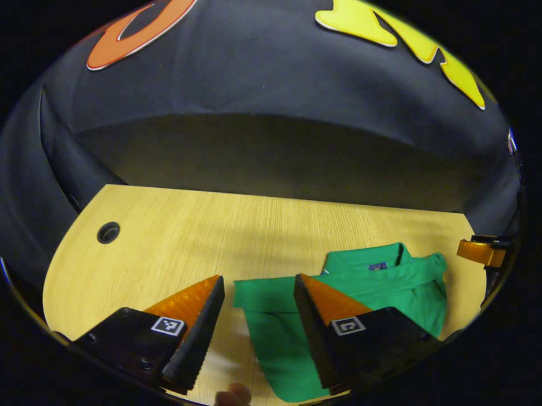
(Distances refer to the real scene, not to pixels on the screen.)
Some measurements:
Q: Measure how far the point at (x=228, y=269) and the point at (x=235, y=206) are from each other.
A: 132 millimetres
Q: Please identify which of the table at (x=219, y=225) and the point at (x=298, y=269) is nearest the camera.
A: the point at (x=298, y=269)
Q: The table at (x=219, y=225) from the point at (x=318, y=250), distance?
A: 163 millimetres
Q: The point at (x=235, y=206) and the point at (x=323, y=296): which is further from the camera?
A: the point at (x=235, y=206)
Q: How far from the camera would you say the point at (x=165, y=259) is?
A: 223 millimetres
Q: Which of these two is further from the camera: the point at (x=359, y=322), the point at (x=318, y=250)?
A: the point at (x=318, y=250)
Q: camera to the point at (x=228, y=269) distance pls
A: 227 millimetres
